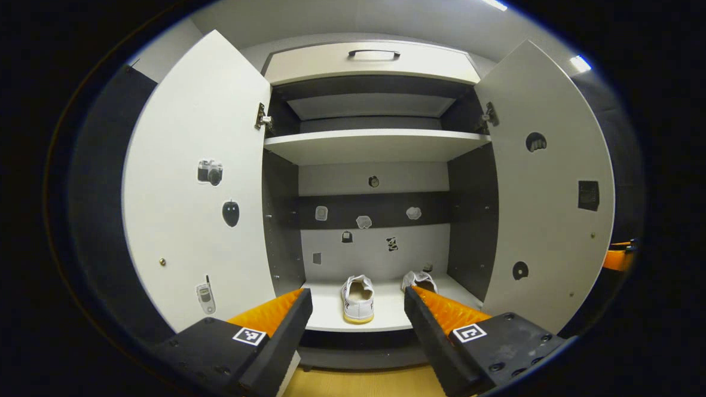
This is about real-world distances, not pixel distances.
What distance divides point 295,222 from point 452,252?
50.5cm

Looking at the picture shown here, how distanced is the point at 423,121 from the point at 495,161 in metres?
0.349

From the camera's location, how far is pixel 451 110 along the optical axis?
0.466 metres

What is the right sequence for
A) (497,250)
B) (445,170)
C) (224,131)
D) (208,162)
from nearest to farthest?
(208,162)
(224,131)
(497,250)
(445,170)

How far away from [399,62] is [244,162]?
407mm

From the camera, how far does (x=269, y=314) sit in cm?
9.1

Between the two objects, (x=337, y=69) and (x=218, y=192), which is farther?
(x=337, y=69)

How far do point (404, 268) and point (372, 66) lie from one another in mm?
661

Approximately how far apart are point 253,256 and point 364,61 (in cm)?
50.5

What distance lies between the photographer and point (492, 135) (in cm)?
30.1

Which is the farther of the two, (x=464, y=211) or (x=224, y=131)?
(x=464, y=211)

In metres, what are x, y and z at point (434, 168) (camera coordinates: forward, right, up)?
(0.577, 0.264, 0.110)

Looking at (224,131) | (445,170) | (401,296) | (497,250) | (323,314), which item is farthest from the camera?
(445,170)

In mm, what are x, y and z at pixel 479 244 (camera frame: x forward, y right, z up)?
(375, 305, -126)

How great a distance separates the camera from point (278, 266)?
39.6 centimetres

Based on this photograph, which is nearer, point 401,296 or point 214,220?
point 214,220

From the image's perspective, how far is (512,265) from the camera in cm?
23.6

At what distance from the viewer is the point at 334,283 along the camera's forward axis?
1.860 feet

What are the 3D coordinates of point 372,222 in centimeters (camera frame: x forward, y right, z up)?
(59.0, 6.2, -8.6)

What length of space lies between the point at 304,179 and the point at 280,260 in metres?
0.303

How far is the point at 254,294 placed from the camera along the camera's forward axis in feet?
0.826

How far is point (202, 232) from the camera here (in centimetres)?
17.0

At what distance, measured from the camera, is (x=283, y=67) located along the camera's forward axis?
0.332 meters
